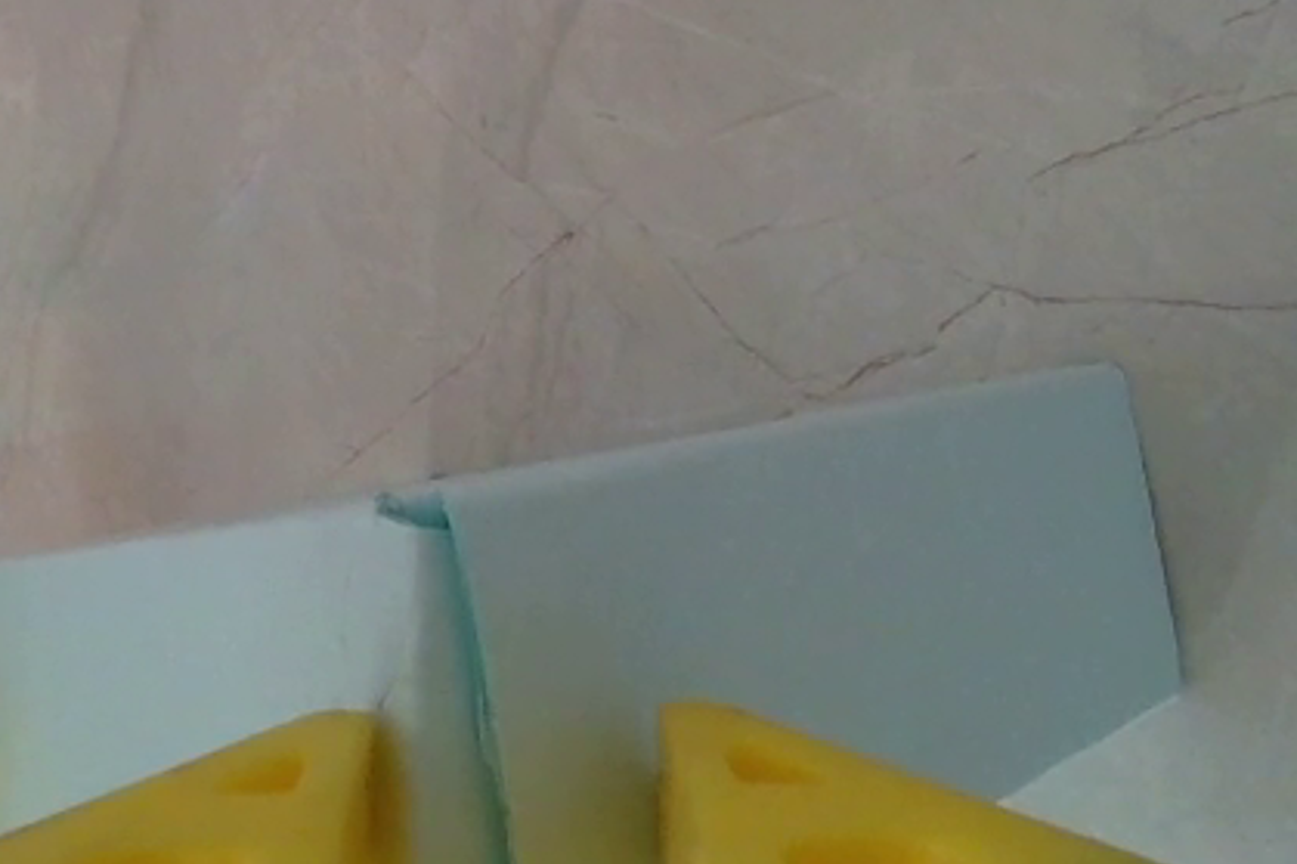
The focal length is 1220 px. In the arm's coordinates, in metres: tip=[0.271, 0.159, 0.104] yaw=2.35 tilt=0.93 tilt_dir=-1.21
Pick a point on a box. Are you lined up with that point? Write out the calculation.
Box: pixel (824, 543)
Spot straight below the gripper: (515, 769)
Offset right in the picture ≈ 0.000 m
Offset up in the picture ≈ 0.010 m
Picture right, in the arm's axes = (cos(yaw), sin(yaw)) = (cos(2.35), sin(2.35)) = (-0.703, 0.711)
Picture up, in the arm's axes = (-sin(yaw), cos(yaw)) = (-0.711, -0.703)
Move = offset right · picture right + offset up · picture up = 0.000 · (-0.703, 0.711) + 0.010 · (-0.711, -0.703) = (-0.007, -0.007) m
Target = tip + move = (0.271, 0.159) + (-0.007, -0.007) = (0.264, 0.152) m
Distance to move = √((-0.007)² + (-0.007)²) = 0.010 m
Lined up (within 0.02 m)? 0.010 < 0.02, so yes
